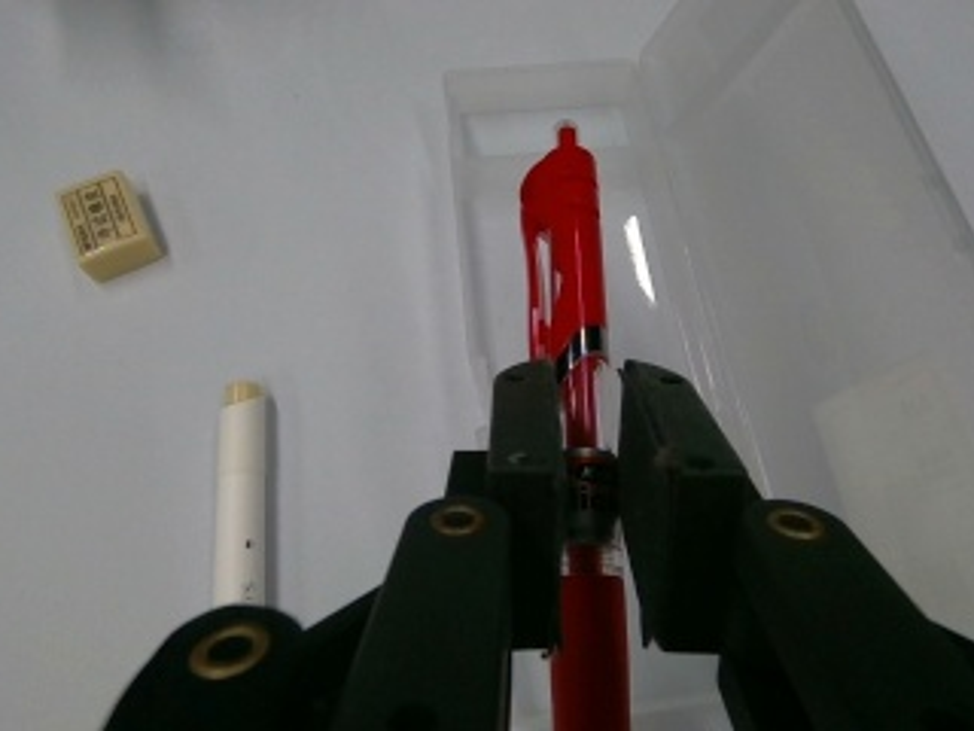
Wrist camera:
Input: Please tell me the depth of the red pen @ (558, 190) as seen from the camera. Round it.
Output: Approx. 11 cm
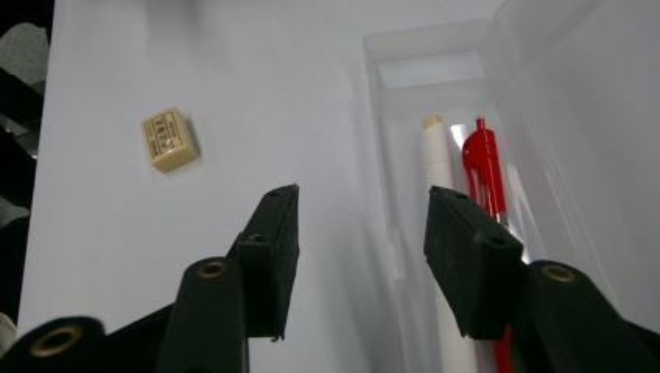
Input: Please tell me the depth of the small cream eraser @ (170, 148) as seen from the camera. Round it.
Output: Approx. 18 cm
